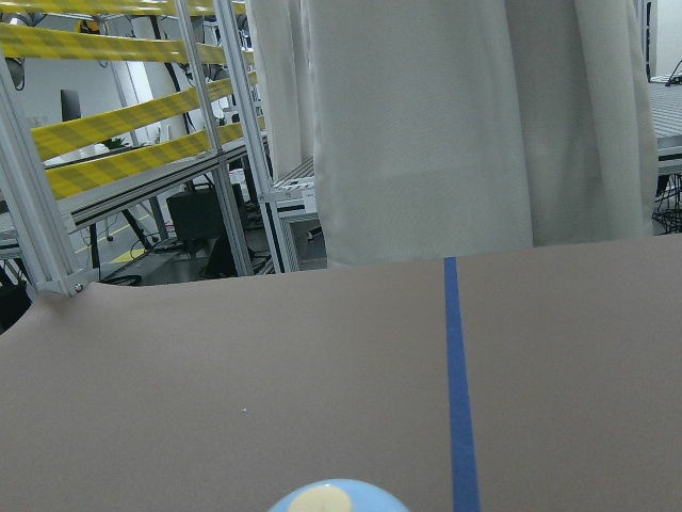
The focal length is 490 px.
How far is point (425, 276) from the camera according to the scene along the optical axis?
1.398ft

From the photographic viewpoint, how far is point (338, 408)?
0.28 meters

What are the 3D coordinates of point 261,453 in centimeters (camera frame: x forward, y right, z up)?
(25.1, -4.0, -9.9)

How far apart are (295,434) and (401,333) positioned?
0.11m

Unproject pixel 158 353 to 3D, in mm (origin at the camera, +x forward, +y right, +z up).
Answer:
(381, -141, -74)

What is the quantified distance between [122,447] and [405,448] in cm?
16.1

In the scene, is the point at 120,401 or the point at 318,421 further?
the point at 120,401

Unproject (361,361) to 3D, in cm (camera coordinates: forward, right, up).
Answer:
(31.7, 1.3, -6.6)

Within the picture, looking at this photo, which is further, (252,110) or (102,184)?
(102,184)

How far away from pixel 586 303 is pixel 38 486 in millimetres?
344

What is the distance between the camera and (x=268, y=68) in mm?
1299

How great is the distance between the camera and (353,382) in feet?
0.97

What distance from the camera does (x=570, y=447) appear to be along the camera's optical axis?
0.22m

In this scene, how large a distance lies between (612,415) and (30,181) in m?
0.53

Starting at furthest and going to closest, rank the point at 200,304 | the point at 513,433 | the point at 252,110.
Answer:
1. the point at 252,110
2. the point at 200,304
3. the point at 513,433

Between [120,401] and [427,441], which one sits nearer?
[427,441]

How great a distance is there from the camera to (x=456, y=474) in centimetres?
21.5

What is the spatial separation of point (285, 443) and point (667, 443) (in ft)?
0.57

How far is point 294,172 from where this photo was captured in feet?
4.36

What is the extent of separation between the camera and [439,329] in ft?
1.10

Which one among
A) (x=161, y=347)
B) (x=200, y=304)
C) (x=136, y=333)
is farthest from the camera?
(x=200, y=304)

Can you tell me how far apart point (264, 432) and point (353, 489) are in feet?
0.28

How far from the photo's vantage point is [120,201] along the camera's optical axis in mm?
1662
